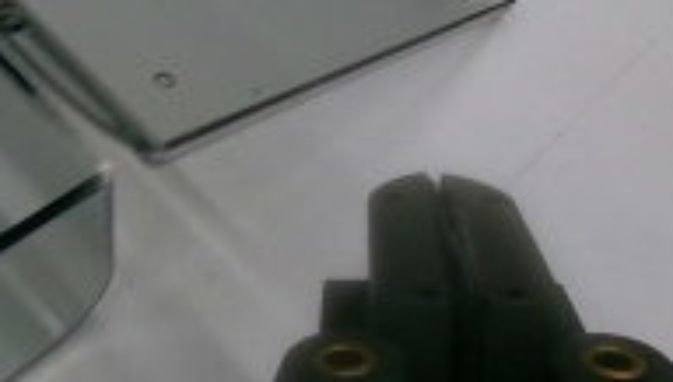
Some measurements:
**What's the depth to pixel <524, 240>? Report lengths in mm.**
94

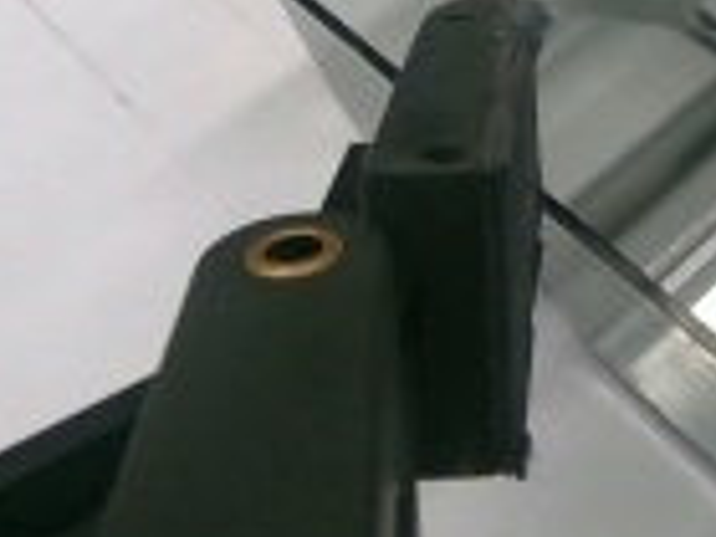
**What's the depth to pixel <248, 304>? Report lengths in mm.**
74

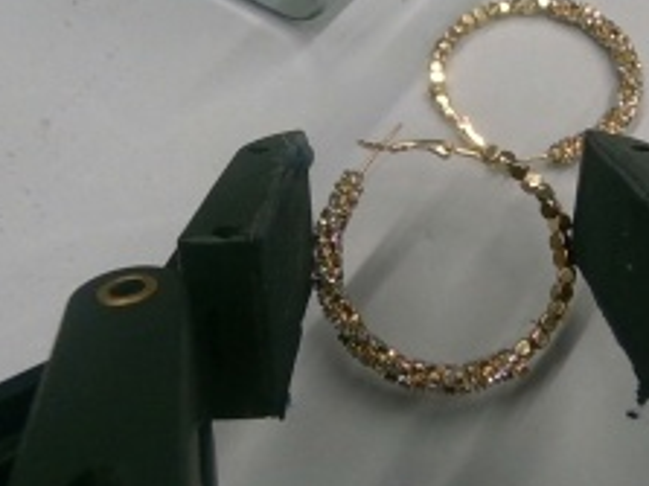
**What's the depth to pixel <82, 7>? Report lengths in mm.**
156

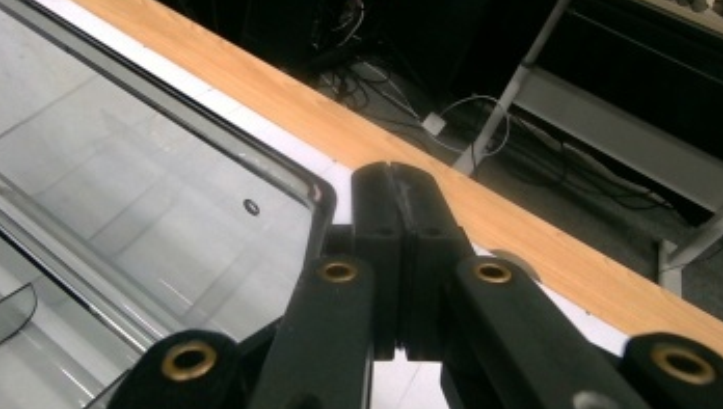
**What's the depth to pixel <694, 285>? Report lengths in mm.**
1453

